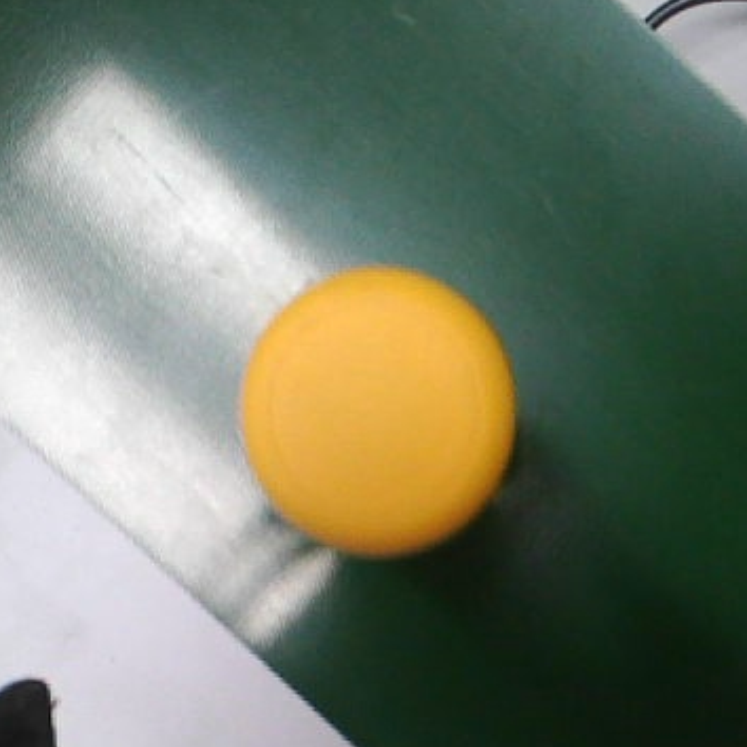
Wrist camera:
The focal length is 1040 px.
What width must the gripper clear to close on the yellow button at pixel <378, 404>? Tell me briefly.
0.031 m or so.
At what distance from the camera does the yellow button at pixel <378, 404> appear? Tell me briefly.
0.114 m, roughly.
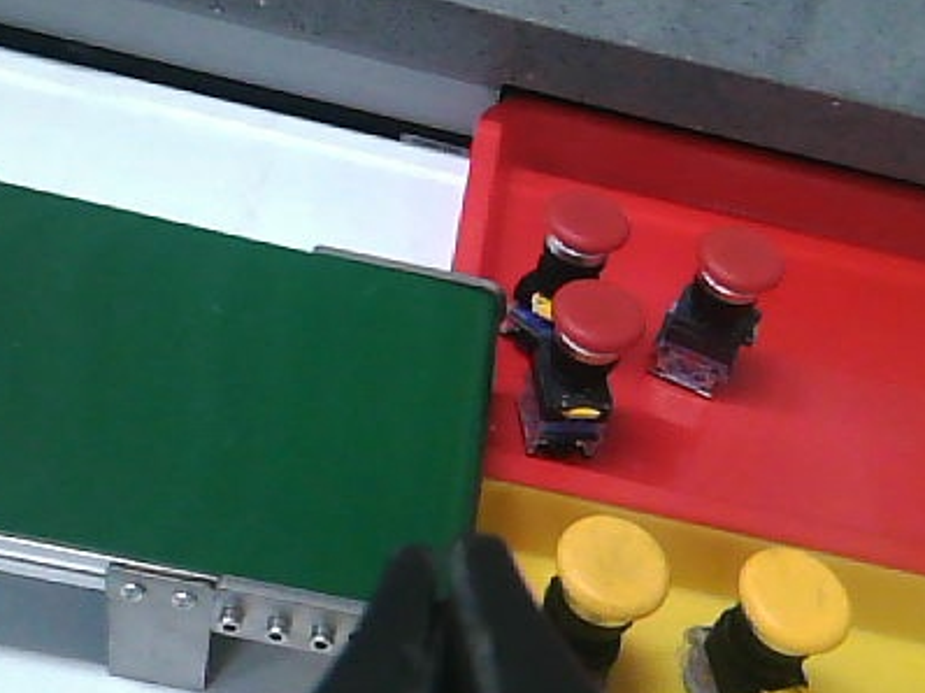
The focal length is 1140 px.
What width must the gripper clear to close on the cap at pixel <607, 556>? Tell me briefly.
0.036 m or so.
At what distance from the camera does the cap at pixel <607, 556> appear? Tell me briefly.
0.373 m, roughly.
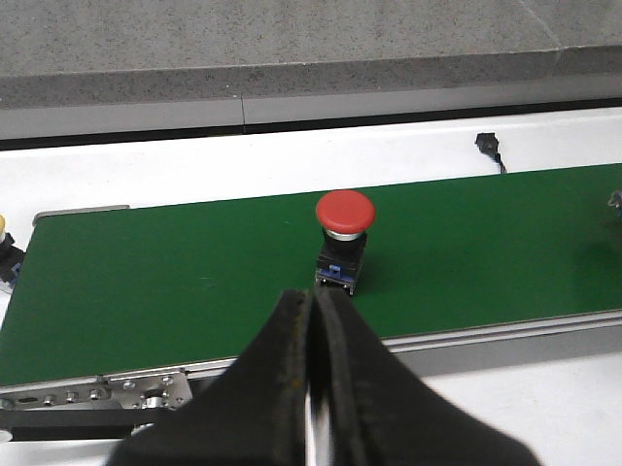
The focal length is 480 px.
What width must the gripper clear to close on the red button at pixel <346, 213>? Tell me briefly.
0.037 m or so.
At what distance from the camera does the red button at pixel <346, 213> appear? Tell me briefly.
0.298 m, roughly.
